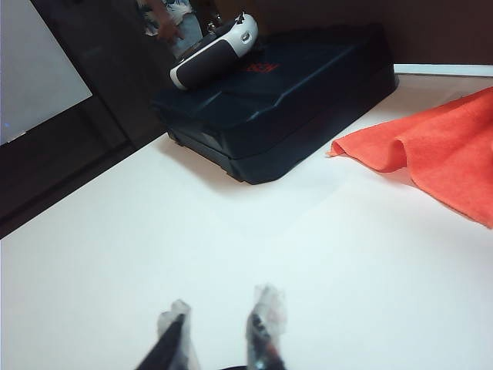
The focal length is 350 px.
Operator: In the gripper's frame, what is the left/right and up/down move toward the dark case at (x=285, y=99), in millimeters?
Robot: It's 42 millimeters right and 49 millimeters down in the gripper's frame.
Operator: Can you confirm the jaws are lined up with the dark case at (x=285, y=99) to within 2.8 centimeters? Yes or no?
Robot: no
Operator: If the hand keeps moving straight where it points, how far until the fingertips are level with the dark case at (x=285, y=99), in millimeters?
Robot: Roughly 339 millimeters.
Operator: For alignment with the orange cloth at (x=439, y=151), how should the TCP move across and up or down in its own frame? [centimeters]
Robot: You'd move 18 centimeters right and 7 centimeters down.
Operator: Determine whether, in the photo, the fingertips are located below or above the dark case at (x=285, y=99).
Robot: In the photo, the fingertips are below the dark case at (x=285, y=99).
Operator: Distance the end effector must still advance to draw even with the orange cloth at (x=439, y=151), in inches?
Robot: 9 inches from the fingertips.
